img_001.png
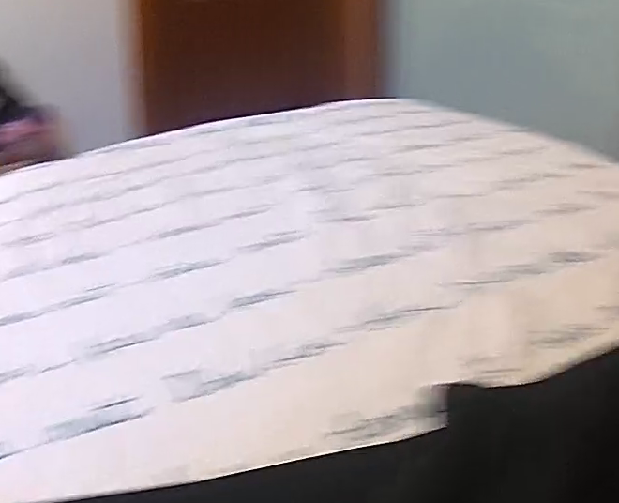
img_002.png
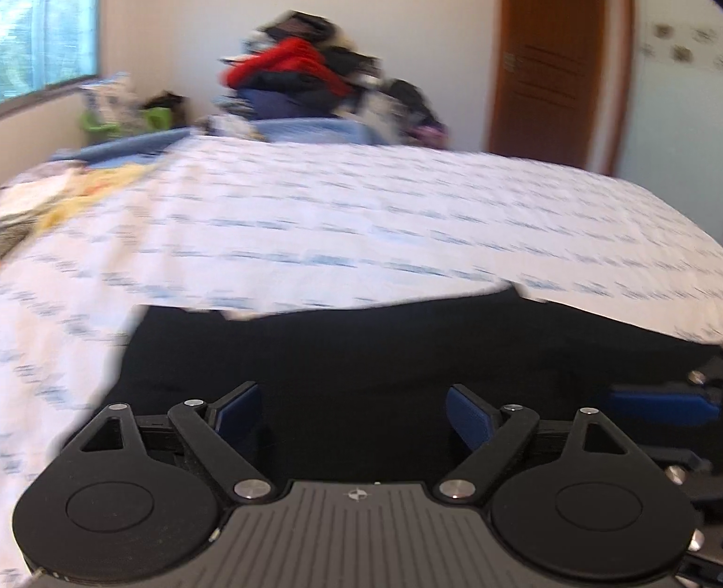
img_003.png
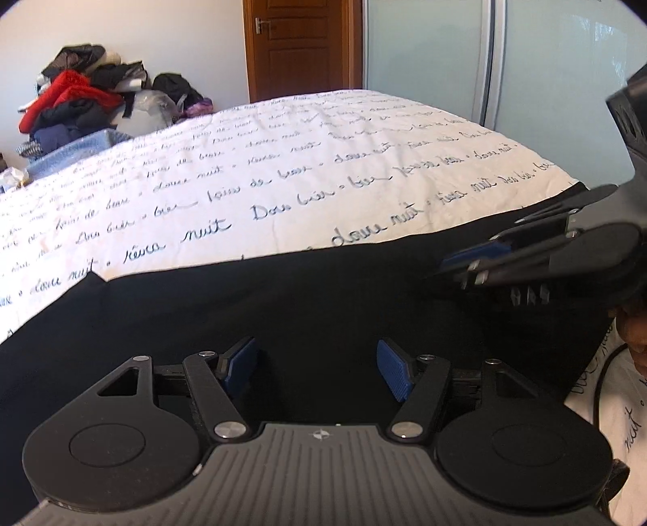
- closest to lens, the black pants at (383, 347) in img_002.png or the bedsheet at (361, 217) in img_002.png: The black pants
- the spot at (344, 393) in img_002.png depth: 0.19 m
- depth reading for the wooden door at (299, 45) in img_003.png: 1.86 m
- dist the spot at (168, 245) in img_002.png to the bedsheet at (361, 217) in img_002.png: 0.22 m
